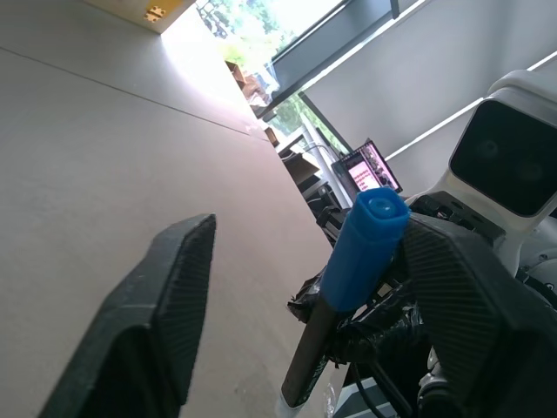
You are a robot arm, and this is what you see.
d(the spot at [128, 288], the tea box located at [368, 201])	Not in frame
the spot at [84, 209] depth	8.0 inches
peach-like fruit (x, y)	Not in frame
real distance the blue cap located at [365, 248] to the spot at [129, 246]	6.9 inches
